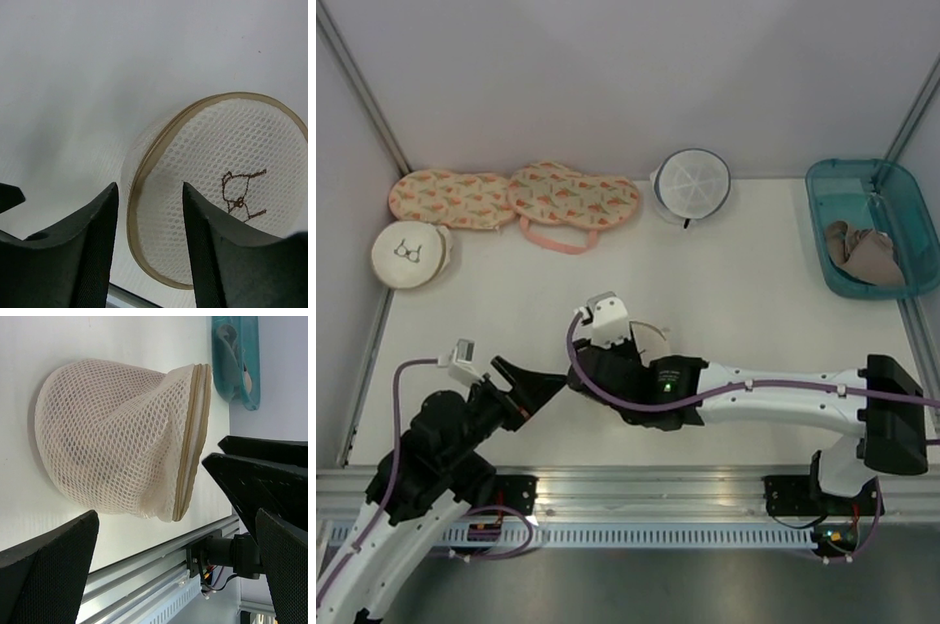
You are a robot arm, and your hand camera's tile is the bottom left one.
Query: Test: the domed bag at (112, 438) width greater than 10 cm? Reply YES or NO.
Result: YES
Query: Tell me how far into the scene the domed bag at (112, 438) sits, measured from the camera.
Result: 22.4 cm
